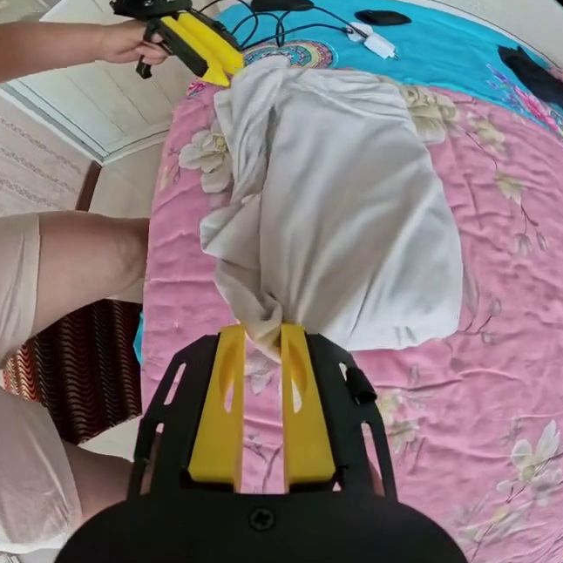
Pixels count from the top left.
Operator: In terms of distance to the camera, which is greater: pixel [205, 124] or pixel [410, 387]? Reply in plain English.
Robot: Looks like pixel [205, 124].
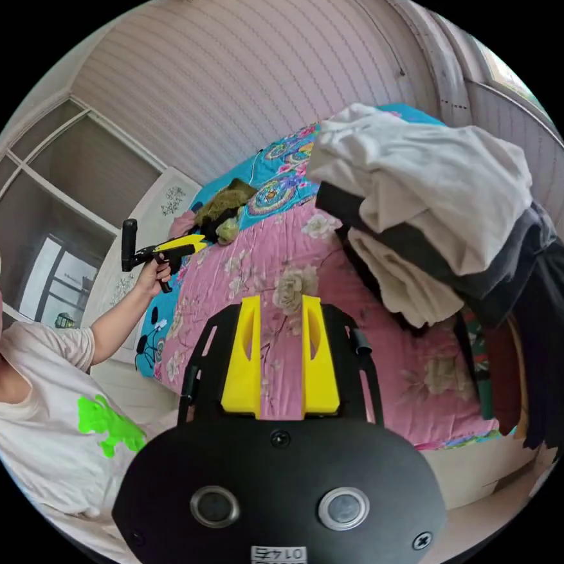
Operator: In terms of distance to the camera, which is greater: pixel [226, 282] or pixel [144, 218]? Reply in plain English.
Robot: Looks like pixel [144, 218].
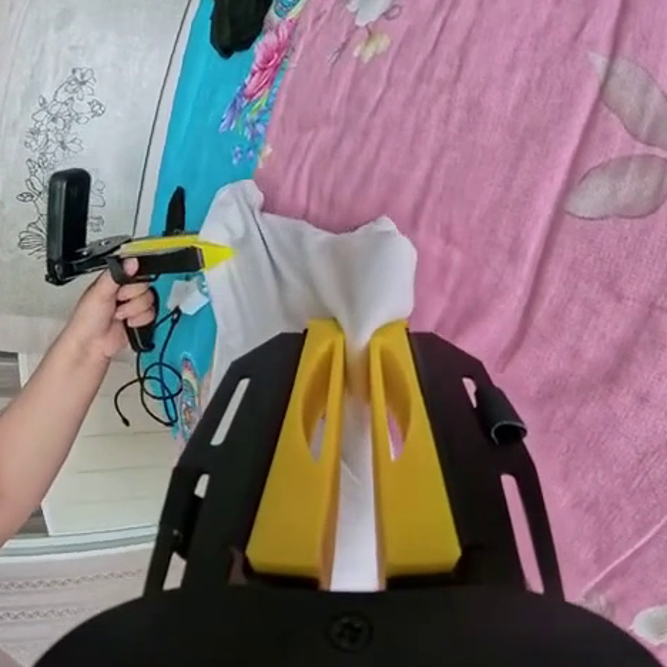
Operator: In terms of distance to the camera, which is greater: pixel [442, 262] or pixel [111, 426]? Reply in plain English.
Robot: Looks like pixel [111, 426].
